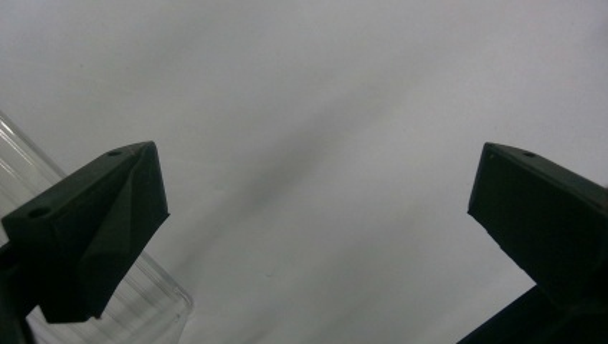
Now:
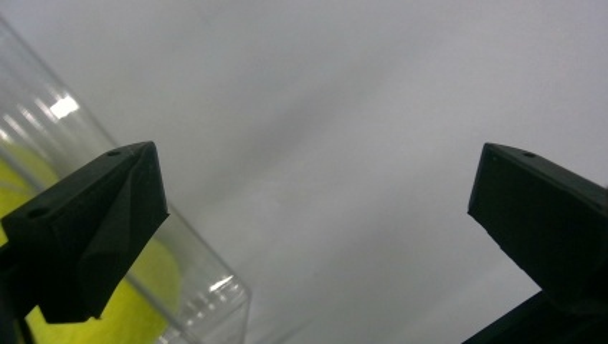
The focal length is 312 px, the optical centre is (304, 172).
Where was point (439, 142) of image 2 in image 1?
[411, 112]
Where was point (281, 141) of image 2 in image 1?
[219, 113]
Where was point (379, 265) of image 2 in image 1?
[346, 263]
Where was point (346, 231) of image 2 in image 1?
[304, 222]
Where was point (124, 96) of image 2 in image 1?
[14, 59]
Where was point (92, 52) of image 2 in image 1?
out of view
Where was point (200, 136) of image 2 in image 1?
[117, 109]
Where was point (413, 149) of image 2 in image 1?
[381, 121]
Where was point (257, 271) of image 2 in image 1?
[198, 274]
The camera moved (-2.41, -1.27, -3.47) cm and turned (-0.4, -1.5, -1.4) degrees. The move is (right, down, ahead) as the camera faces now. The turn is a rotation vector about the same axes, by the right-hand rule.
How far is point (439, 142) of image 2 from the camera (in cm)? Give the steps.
Same point in image 1: (411, 112)
Lens distortion: small
Corrected for the turn = (411, 112) rotated by (0.4, 1.5, 1.4) degrees = (422, 112)
Parallax in y = 112 − 142 = -30 px
Pixels from centre = 112 − 172 = -60 px
Depth = (focal length × move down − pixels from centre × move ahead) / parallax = (312 × (-1.27) − (-60) × (-3.47)) / (-30) = (-396.24 − 208.2) / (-30) = -604.44 / (-30) = 20.1 cm
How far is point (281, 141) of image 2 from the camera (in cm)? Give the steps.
Same point in image 1: (219, 113)
Lens distortion: small
Corrected for the turn = (219, 113) rotated by (0.4, 1.5, 1.4) degrees = (229, 109)
Parallax in x = 229 − 281 = -52 px
Pixels from centre = 229 − 304 = -75 px
Depth = (focal length × move right − pixels from centre × move ahead) / parallax = (312 × (-2.41) − (-75) × (-3.47)) / (-52) = (-751.92 − 260.25) / (-52) = -1012.17 / (-52) = 19.5 cm
